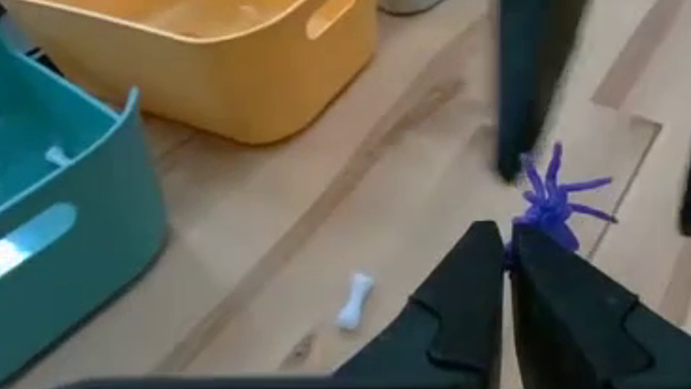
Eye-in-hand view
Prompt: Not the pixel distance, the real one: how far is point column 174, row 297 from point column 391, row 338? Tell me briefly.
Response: Just about 24 cm.

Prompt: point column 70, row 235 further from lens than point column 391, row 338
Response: yep

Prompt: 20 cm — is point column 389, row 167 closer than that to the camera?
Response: nope

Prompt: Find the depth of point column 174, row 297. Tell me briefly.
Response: About 29 cm from the camera.

